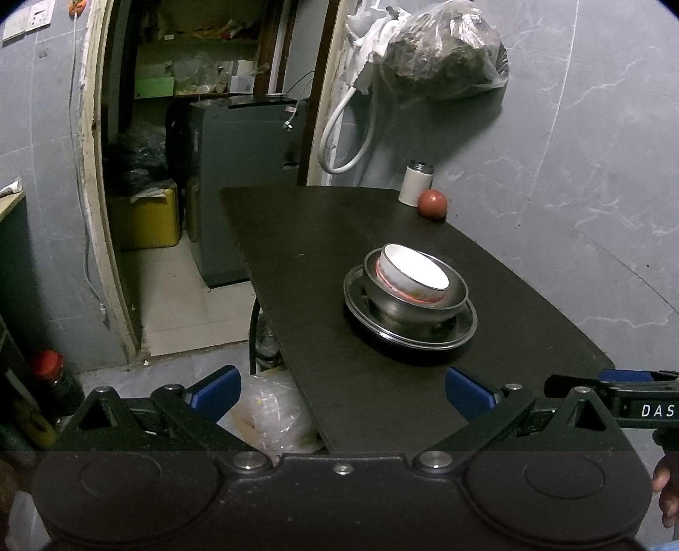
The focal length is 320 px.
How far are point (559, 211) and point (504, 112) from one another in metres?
0.24

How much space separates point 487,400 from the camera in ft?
0.31

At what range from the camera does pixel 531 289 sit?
53.5 cm

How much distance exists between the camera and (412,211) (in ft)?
2.40

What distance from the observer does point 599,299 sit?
0.42m

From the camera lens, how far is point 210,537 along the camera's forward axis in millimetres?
35

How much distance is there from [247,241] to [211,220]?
96.1 centimetres

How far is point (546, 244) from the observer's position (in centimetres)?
50.7

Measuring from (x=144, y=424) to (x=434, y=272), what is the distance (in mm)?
338

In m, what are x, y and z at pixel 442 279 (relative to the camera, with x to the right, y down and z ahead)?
(0.115, -0.009, 0.357)

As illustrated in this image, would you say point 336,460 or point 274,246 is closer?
point 336,460

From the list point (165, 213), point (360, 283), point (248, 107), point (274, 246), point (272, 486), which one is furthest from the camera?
point (165, 213)

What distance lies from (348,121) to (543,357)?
2.868 ft

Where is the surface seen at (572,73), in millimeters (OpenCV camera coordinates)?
(416, -388, 359)

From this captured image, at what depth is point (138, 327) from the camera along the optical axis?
1.12 meters

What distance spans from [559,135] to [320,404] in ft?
1.94

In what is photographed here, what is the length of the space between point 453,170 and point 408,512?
76.0 centimetres

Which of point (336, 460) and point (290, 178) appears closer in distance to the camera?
point (336, 460)

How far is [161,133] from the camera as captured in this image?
149.1 cm

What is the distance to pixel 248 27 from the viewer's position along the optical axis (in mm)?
1441

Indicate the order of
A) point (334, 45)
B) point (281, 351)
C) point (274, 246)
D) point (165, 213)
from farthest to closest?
1. point (165, 213)
2. point (334, 45)
3. point (274, 246)
4. point (281, 351)

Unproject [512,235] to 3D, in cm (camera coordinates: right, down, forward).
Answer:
(34.5, -10.5, 57.7)

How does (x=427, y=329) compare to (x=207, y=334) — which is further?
(x=207, y=334)
